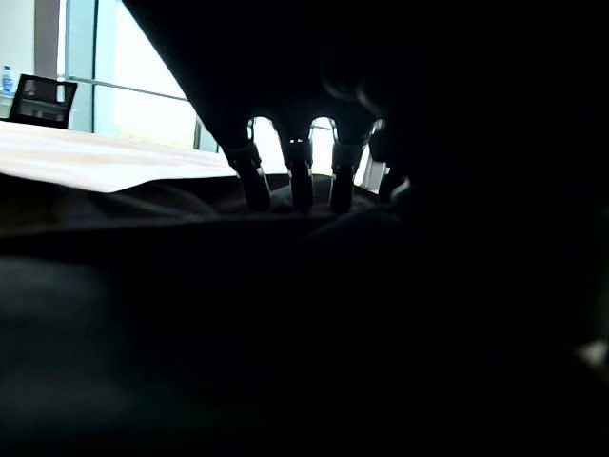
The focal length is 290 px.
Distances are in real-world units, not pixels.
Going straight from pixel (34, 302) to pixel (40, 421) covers 4.9 cm.
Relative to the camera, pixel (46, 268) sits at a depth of 12.1 cm.
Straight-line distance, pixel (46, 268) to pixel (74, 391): 6.7 cm.
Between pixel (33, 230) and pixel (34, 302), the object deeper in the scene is pixel (33, 230).
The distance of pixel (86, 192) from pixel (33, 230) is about 9.5 cm.
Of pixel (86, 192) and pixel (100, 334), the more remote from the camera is pixel (86, 192).
